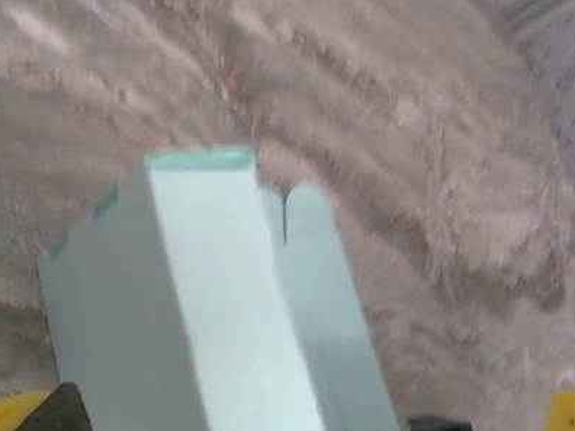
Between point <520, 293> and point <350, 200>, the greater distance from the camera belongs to point <520, 293>.
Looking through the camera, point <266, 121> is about 364 mm away.
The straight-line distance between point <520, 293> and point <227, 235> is 417 mm.
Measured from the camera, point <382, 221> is 410 mm away.
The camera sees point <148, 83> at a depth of 309 mm.
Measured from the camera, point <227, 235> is 172 mm away.
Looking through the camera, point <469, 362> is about 418 mm away.
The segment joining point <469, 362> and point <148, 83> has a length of 297 mm.
